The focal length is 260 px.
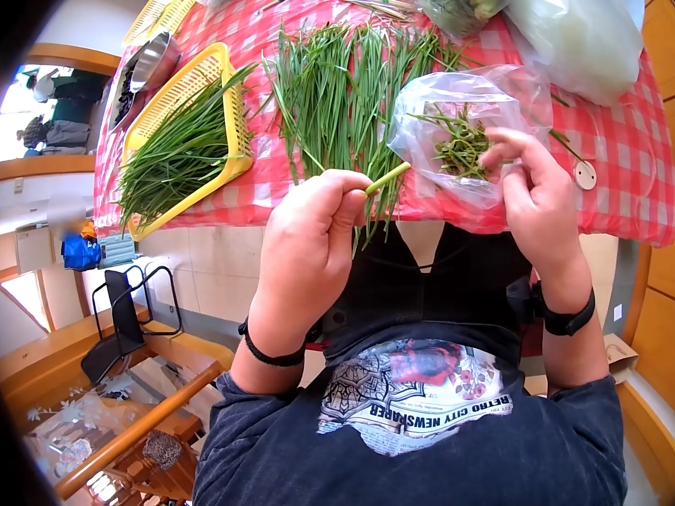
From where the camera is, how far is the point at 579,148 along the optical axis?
0.685ft

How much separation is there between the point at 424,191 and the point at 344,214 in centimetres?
14.9

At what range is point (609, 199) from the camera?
201 millimetres

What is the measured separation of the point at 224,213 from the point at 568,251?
18.08 inches

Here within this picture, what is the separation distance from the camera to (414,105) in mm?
257

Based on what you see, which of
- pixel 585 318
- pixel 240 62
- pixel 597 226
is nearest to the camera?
pixel 585 318

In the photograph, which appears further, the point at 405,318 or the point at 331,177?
the point at 405,318

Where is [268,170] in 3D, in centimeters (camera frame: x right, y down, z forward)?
(-10.3, -11.9, 35.5)

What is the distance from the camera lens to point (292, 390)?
0.309 metres

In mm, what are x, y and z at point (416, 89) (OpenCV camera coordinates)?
(79, -176, 227)

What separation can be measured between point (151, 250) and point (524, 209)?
7.150ft

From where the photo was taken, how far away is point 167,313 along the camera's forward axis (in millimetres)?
1667

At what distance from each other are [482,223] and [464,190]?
0.050 m

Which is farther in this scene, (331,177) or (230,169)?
(230,169)

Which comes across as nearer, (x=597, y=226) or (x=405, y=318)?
(x=597, y=226)

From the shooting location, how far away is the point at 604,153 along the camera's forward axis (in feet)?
0.629

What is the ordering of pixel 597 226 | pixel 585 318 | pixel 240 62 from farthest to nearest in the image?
pixel 240 62, pixel 597 226, pixel 585 318

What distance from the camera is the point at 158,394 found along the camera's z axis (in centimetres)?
211.6

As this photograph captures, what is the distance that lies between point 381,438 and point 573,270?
0.248 metres

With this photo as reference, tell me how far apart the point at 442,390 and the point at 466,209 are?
22.3 centimetres

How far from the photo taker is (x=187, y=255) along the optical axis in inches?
58.46

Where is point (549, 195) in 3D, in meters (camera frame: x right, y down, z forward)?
(0.169, -0.047, 0.154)

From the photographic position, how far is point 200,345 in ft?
4.563
